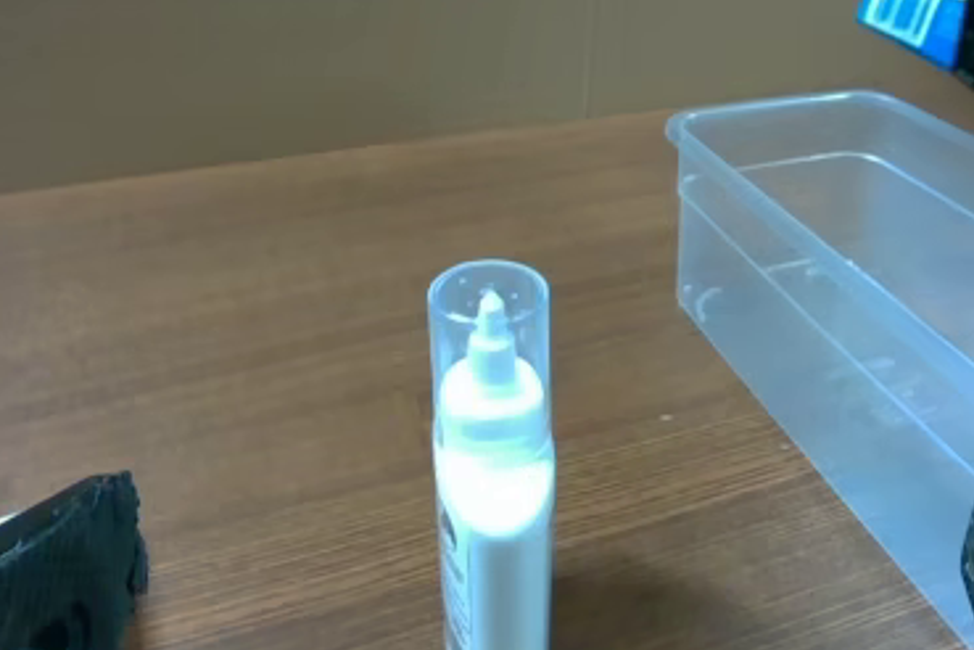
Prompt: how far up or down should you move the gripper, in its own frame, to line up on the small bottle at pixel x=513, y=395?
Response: 4.9 cm down

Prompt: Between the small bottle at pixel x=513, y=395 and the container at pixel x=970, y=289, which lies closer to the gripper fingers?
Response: the small bottle

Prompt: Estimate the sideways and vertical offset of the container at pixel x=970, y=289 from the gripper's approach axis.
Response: 19.4 cm right, 13.6 cm down

